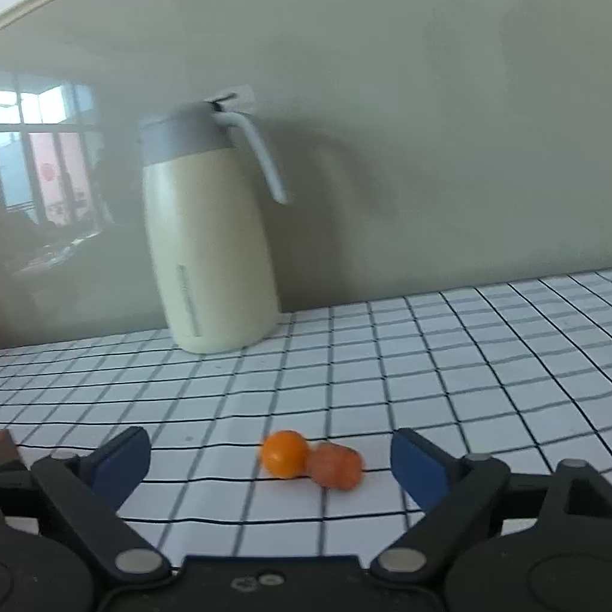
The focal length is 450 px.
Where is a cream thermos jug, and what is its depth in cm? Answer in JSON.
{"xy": [204, 225], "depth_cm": 44.4}
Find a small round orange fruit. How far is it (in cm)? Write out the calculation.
Pixel: (284, 449)
Opposite edges: (284, 430), (284, 478)
Size in the image = 478 - 430 = 48 px
True size ≈ 3.0 cm
Distance = focal length × true size / size in the image = 450 × 3.0 / 48 = 28.1 cm
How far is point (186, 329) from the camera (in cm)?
48.5
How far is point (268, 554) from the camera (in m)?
0.22
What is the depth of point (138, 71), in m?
0.52
